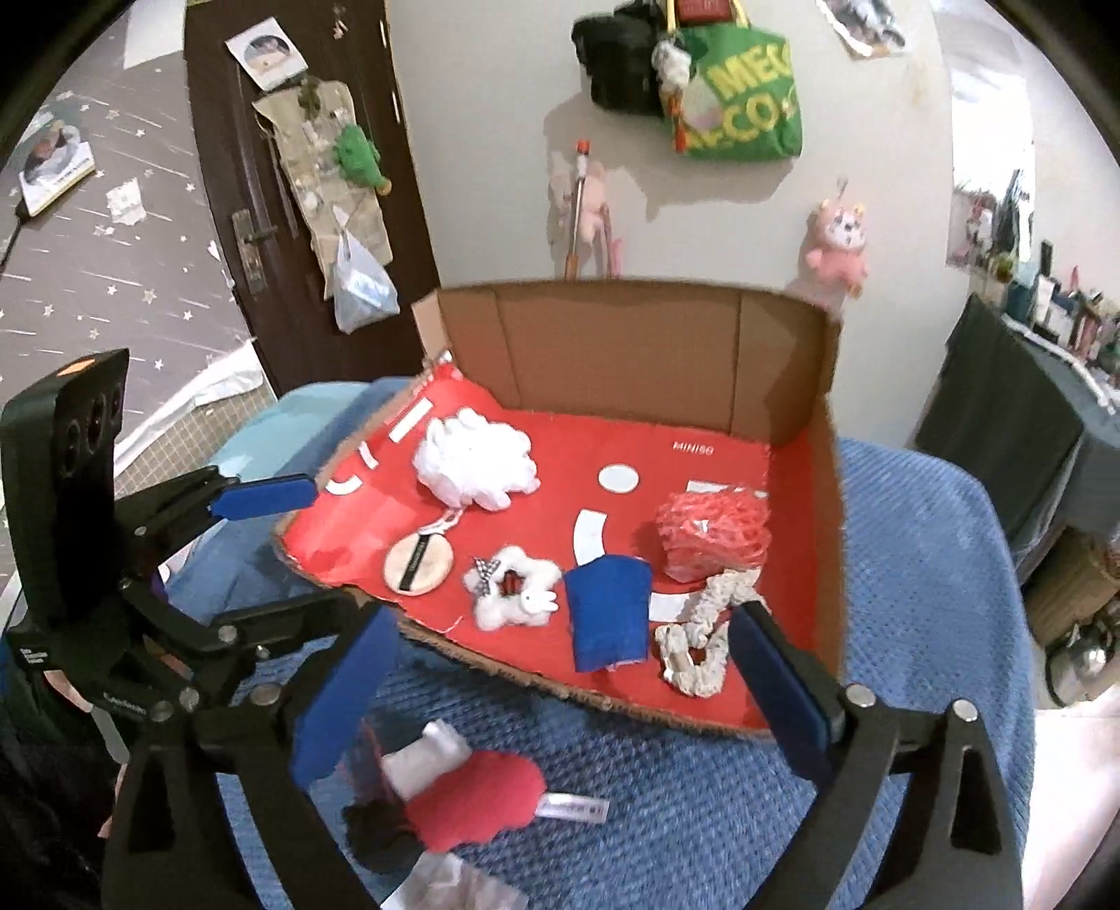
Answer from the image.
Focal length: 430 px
i need the depth for the blue blanket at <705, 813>
Answer in metres. A rough figure will do.
Answer: 0.16 metres
Need depth of the cardboard box from the camera. Answer in metres. A rough figure will do.
Answer: 0.31 metres
Estimate the true distance between the blue fabric pouch at <608, 592> and the blue blanket at <705, 813>. Answer in metres. A rough figure will do.
Answer: 0.14 metres
Give me the range from the camera to the blue fabric pouch at <608, 592>. Answer in metres. A rough figure will do.
Answer: 0.25 metres
teleop here, will the blue fabric pouch at <608, 592> fit between the pads at 0.1 metres open?
Answer: yes
